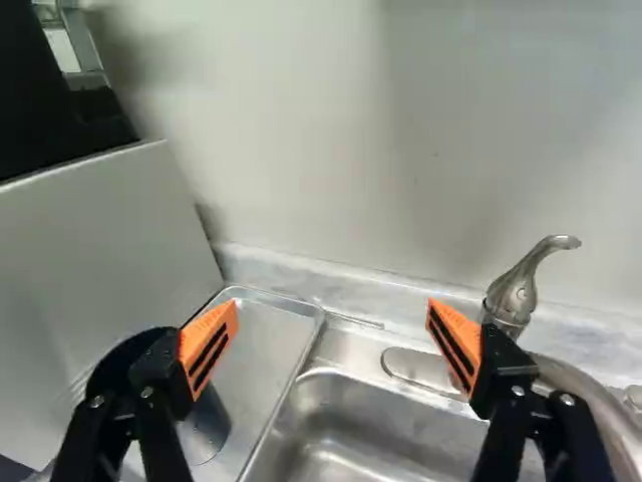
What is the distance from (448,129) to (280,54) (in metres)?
0.233

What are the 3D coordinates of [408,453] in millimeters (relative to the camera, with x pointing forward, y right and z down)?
(417, 138, 356)

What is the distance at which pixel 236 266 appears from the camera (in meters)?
0.527

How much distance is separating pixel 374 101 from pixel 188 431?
1.435ft

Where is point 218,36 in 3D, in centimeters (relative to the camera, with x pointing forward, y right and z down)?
(31.8, -15.1, -28.9)

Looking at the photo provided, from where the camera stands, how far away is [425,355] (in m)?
0.395

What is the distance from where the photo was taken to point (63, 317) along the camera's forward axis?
270mm

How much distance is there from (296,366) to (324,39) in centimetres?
45.4

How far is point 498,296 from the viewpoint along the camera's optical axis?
264 millimetres

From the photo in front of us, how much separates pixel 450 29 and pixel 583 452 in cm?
34.2

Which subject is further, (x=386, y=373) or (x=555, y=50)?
(x=386, y=373)

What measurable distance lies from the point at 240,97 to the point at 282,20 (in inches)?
4.50

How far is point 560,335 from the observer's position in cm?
35.7

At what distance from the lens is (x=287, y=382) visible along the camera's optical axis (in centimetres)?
37.2

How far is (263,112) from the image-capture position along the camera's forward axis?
0.354 m

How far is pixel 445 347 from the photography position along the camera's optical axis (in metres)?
0.152

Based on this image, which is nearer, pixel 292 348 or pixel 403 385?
pixel 403 385

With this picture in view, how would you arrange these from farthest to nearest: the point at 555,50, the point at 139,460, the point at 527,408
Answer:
1. the point at 139,460
2. the point at 555,50
3. the point at 527,408

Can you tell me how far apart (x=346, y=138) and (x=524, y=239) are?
0.283 m

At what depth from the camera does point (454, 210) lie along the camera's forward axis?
13.35 inches

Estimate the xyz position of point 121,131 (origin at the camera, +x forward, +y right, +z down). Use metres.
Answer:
(0.322, -0.285, -0.164)

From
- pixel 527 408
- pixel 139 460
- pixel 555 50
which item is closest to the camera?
pixel 527 408

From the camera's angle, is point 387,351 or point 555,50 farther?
point 387,351
